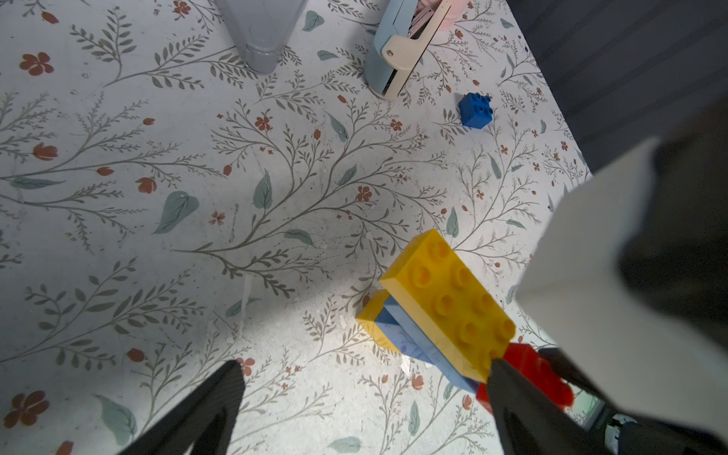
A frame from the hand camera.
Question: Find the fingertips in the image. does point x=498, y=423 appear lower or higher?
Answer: Lower

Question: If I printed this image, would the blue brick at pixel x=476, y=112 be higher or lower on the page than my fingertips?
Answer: Higher

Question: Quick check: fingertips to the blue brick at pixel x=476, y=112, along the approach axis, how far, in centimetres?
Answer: Approximately 27.5 cm

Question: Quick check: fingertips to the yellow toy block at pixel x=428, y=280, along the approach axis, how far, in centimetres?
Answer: Approximately 3.2 cm

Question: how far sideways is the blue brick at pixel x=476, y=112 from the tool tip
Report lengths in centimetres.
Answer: 13.8 cm right

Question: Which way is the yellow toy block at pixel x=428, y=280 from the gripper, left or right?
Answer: Right

